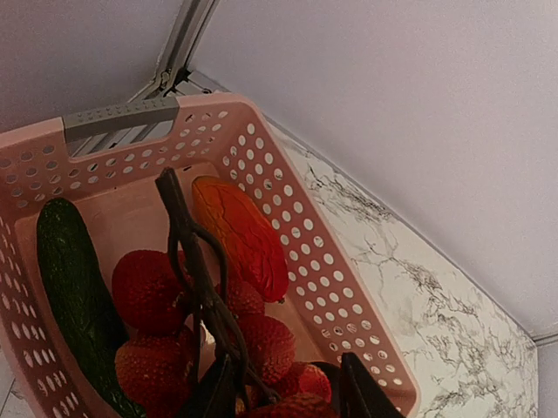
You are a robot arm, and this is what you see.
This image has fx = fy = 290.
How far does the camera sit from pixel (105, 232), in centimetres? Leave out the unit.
19.7
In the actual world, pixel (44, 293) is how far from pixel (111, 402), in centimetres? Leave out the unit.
8.7
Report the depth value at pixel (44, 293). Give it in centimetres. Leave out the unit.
15.1
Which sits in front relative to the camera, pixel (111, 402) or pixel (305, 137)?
pixel (111, 402)
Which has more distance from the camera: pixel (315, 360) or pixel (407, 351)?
pixel (407, 351)
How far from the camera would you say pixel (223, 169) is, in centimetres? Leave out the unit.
26.8
